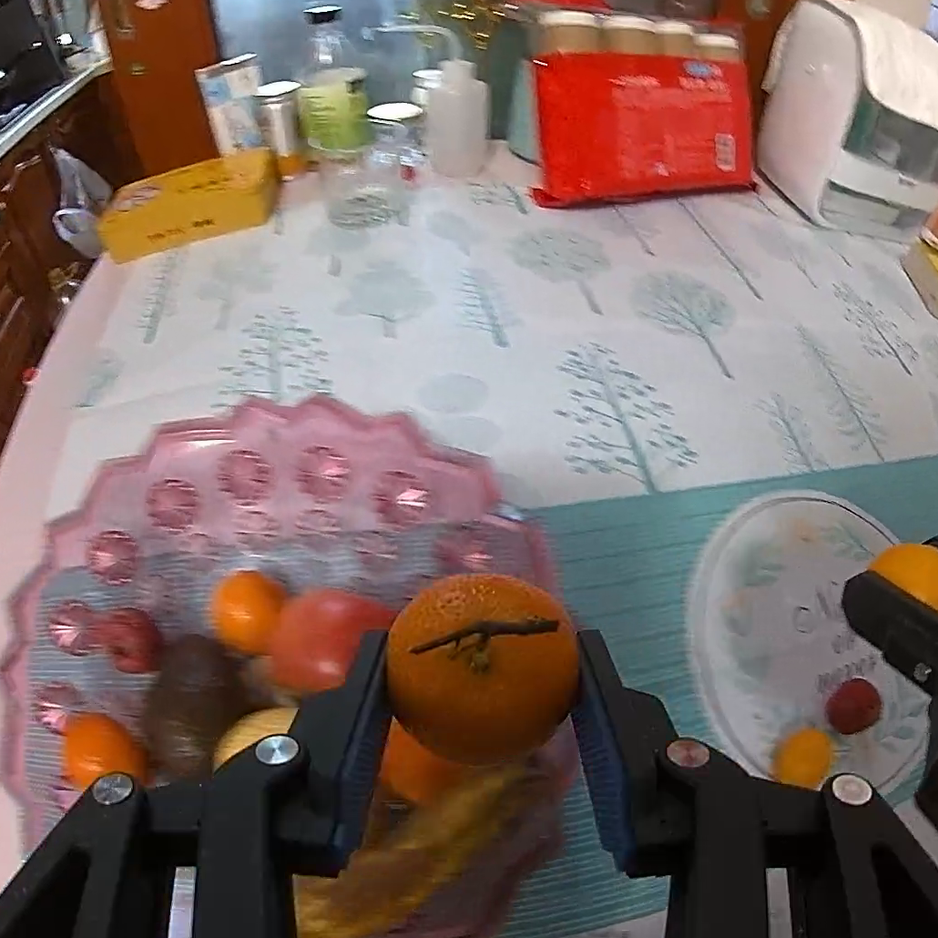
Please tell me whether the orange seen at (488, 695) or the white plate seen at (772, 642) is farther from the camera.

the white plate

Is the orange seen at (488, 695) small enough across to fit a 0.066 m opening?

yes

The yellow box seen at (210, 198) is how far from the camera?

43.5 cm

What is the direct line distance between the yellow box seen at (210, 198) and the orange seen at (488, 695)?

53.6 cm

